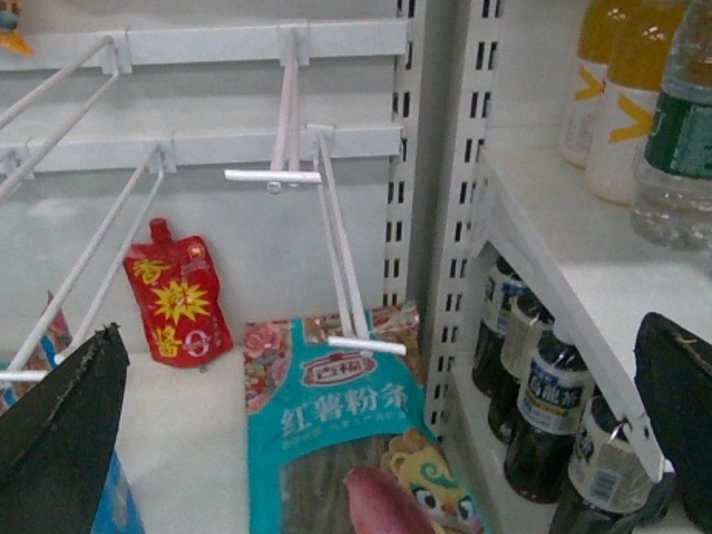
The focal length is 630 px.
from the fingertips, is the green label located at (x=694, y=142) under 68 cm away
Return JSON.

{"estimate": true}

